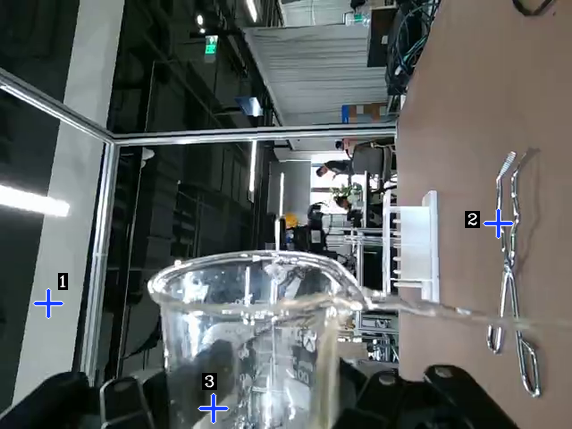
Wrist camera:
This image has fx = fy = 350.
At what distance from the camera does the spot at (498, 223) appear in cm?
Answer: Around 40.2 cm
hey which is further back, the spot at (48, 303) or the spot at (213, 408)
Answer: The spot at (48, 303)
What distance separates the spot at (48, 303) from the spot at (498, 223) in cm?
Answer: Around 288.1 cm
